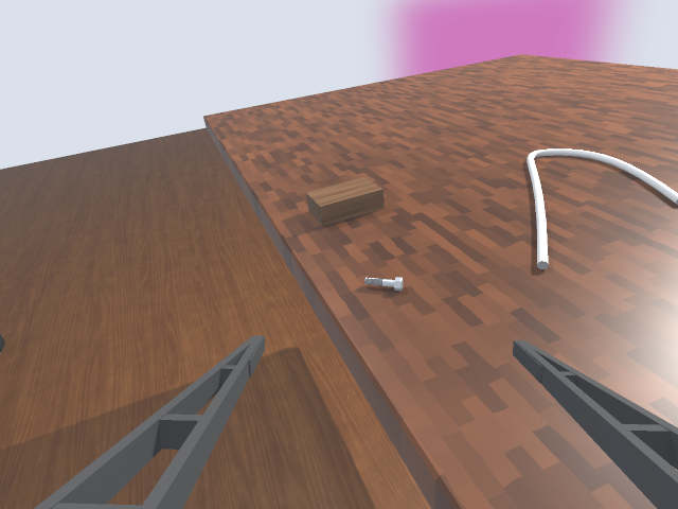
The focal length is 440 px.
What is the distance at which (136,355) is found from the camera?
62.09 inches

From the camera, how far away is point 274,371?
4.704 ft

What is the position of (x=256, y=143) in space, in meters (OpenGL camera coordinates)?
(-0.119, 0.160, -0.630)

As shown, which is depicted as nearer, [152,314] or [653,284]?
[653,284]

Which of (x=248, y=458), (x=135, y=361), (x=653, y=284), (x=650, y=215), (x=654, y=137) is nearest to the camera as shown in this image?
(x=653, y=284)

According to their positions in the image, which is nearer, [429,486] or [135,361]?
[429,486]

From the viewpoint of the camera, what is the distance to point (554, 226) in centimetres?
33.9

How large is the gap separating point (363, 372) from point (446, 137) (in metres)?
0.404

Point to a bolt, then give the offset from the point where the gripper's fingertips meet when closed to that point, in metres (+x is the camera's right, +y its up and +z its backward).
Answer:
[386,282], offset (0.013, 0.015, -0.131)

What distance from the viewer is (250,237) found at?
228.0cm

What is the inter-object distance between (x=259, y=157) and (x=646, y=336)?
1.532 ft

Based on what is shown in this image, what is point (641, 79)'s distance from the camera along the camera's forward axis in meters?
0.706

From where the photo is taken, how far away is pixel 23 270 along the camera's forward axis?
2.234m

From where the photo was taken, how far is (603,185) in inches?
15.41

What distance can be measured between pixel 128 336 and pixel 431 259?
1.646 m

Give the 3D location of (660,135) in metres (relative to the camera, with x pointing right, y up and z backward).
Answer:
(0.355, 0.132, -0.482)

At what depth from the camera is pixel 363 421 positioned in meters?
1.231

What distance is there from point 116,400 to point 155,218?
4.748ft

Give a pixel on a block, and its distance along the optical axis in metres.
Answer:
[344, 200], 0.380 metres
